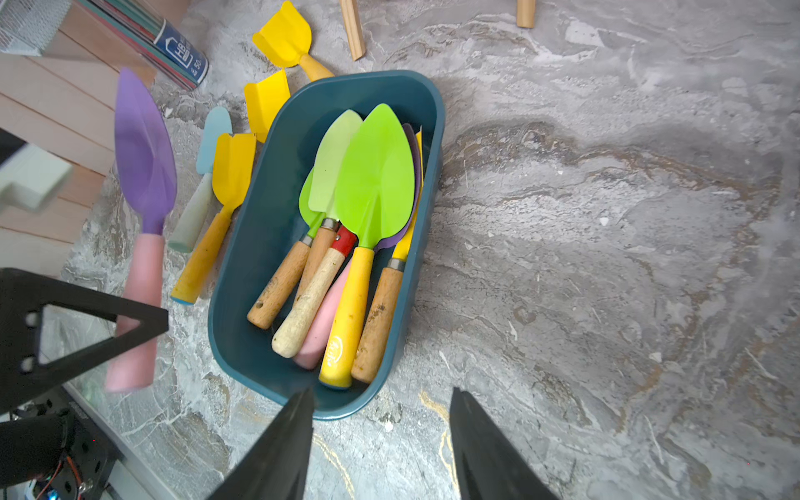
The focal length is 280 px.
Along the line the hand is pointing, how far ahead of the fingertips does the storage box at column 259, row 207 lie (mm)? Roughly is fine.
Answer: 183
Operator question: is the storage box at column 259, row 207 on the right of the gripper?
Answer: nope
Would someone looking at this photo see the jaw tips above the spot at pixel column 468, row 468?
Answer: yep
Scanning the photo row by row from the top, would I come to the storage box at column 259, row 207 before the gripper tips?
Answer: yep
